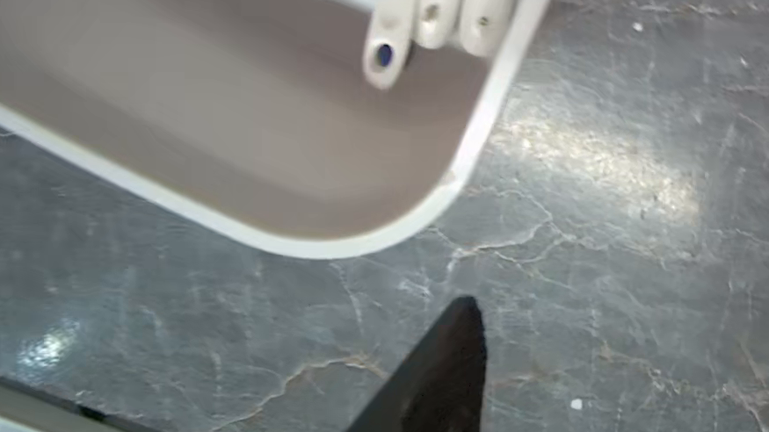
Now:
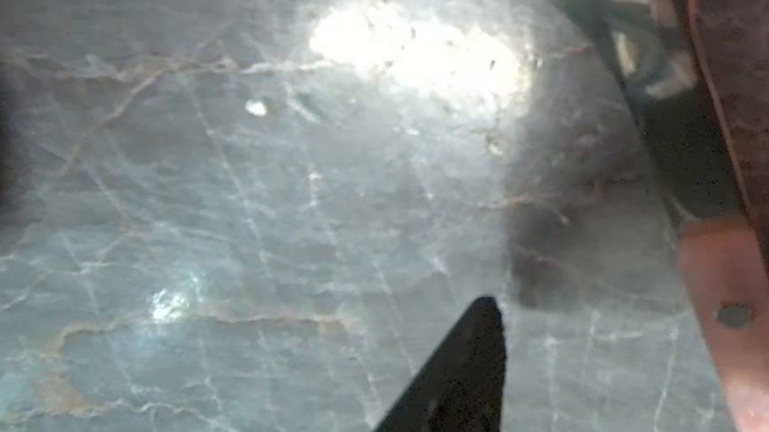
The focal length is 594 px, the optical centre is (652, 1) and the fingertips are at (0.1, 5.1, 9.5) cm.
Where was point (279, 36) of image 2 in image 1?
out of view
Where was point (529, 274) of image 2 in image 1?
[741, 128]
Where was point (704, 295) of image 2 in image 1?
out of view
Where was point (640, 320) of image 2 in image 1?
out of view
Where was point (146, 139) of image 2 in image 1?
[577, 36]
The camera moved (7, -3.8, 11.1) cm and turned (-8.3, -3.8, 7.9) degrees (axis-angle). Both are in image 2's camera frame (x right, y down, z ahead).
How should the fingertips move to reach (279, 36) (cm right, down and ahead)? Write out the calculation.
Match in image 1: out of view, so can't triangulate
Depth ~ 8.9 cm
Right of the camera = (x - centre x) * depth / focal length = (279 - 652) * 8.9 / 594 = -5.6 cm
Down from the camera = (y - centre y) * depth / focal length = (36 - 1) * 8.9 / 594 = 0.5 cm
Offset = (right, down, depth) - fingertips = (-5.6, 0.5, 8.9) - (0.1, 5.1, 9.5) = (-5.7, -4.6, -0.6) cm
Would closing now pinch that exact spot? no
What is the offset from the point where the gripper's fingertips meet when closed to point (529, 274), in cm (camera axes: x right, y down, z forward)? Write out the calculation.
Match in image 1: (741, 128)
Lens distortion: small
With the camera's turn undone = (741, 128) rotated by (8.3, 3.8, -7.9) degrees = (790, 25)
Parallax in x = 790 - 529 = 261 px
Pixels from centre = 790 - 652 = 138 px
Depth = (focal length * move right - pixels from centre * move ahead) / parallax = (594 * 7 - 138 * 11.1) / 261 = (4158 - 1531.8) / 261 = 2626.2 / 261 = 10.1 cm
Right of the camera ~ -2.1 cm
Down from the camera ~ 4.3 cm
Offset = (right, down, depth) - fingertips = (-2.1, 4.3, 10.1) - (0.1, 5.1, 9.5) = (-2.2, -0.8, 0.6) cm
Would closing now pinch that exact spot? maybe
